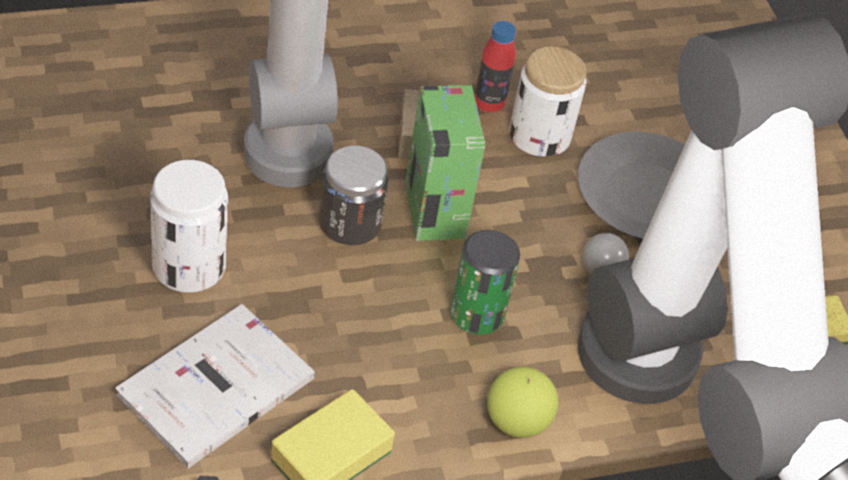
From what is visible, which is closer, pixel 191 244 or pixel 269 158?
pixel 191 244

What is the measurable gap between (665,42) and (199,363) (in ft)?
2.836

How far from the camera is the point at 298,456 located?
1.656 metres

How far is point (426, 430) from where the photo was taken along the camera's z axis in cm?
174.4

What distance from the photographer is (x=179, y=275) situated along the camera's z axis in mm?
1800

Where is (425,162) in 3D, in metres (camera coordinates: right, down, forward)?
(0.002, -0.092, 1.838)

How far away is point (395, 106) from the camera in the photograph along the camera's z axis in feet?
6.788

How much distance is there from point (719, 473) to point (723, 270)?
805mm

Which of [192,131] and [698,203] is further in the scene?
[192,131]

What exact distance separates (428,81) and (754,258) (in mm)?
787

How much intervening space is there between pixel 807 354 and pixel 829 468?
10.3 cm

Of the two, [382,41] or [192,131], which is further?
[382,41]

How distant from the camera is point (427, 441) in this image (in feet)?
5.690

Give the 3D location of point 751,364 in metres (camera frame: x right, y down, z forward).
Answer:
(0.295, 0.112, 1.403)

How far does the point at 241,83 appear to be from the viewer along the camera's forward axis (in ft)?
6.770

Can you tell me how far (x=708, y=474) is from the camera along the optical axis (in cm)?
265.2

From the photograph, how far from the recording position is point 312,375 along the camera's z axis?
1764 millimetres
